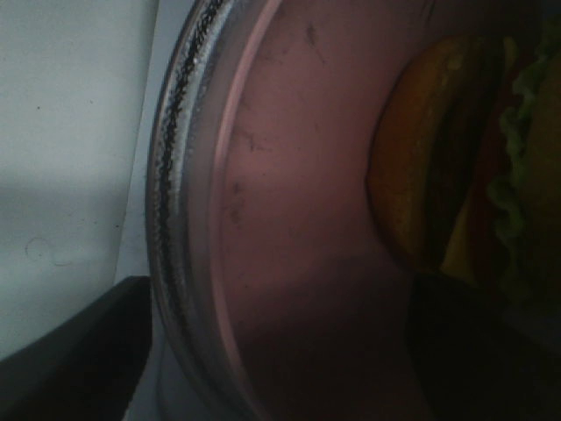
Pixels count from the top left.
the surface at [144, 324] depth estimate (mm): 113
measured depth of the surface at [25, 28] (mm): 146
camera range to the surface at [491, 408] (mm): 81
